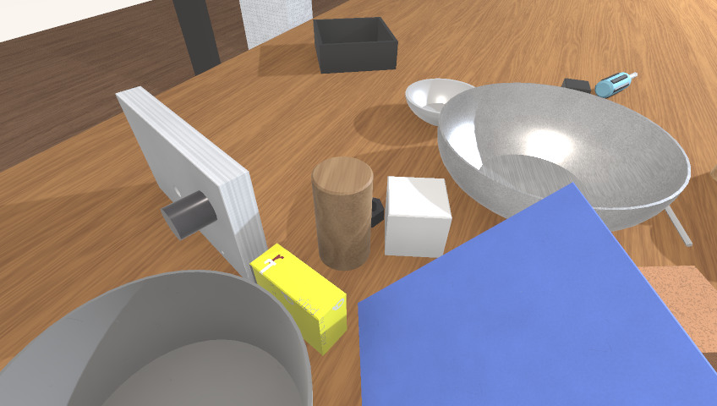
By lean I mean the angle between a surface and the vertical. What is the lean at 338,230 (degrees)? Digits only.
0

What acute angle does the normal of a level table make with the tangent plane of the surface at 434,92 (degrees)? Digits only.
39

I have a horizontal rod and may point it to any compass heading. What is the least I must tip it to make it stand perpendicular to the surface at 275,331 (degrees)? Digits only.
6

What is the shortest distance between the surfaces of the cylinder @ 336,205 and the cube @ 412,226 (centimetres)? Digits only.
1.2

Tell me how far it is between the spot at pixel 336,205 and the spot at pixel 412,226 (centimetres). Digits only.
6.8

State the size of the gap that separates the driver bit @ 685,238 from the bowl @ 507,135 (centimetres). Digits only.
4.0

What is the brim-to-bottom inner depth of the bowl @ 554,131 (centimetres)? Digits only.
6.2

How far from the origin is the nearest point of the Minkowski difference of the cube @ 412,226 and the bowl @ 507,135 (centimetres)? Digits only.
1.2

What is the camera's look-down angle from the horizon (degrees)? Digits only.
42

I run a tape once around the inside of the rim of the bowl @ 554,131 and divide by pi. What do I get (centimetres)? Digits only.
20.3

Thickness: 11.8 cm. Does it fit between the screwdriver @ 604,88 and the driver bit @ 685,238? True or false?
true

